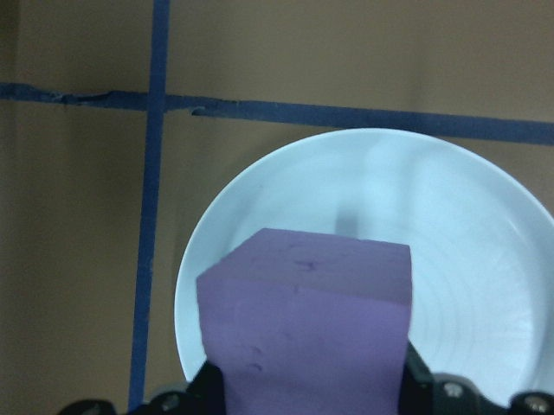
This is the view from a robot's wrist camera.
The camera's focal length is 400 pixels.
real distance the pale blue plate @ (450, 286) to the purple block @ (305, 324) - 9.8 centimetres
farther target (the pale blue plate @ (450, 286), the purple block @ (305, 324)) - The pale blue plate
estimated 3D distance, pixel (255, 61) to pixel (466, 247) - 13.6 centimetres
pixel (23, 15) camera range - 23.4 centimetres
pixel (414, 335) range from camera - 19.6 centimetres
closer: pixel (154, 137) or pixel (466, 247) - Pixel (466, 247)
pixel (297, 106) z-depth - 20.1 centimetres
